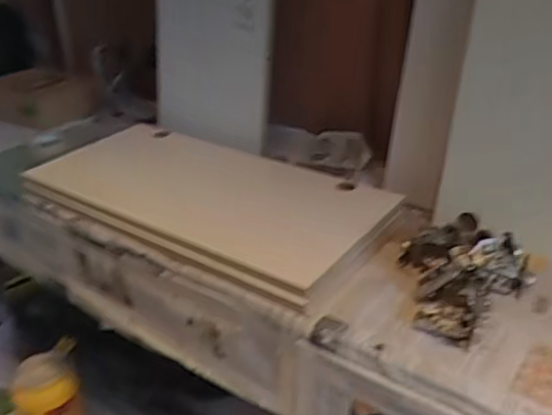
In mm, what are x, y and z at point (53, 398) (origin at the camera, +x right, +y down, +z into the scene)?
(-562, 483, 1447)

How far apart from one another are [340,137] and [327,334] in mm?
489

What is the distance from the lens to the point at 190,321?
35.33 inches

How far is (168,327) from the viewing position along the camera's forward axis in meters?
0.940

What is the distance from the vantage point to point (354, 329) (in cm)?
73.0

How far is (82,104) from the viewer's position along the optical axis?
152.6cm

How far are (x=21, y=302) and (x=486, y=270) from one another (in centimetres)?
141.5

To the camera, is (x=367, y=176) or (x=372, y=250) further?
(x=367, y=176)

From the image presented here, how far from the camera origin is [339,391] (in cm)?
74.5

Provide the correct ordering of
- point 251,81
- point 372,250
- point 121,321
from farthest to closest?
point 251,81 > point 121,321 > point 372,250

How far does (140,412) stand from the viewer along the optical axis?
158.3 cm

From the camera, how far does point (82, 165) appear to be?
3.325 feet

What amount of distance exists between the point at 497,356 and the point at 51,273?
2.806 ft

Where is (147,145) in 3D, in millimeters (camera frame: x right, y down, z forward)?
(-256, -124, 1144)

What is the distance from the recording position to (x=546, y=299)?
0.748 m

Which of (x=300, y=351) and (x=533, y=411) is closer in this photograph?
(x=533, y=411)

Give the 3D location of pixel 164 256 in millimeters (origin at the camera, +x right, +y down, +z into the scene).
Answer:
(-171, 75, 884)

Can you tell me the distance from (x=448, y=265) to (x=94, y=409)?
1.106 m

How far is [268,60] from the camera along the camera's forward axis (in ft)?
3.648

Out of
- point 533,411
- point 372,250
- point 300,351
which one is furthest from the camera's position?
point 372,250

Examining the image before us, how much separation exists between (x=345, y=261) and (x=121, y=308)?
1.410 feet

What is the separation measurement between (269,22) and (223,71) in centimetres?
18.3

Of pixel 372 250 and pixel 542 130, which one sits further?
pixel 372 250
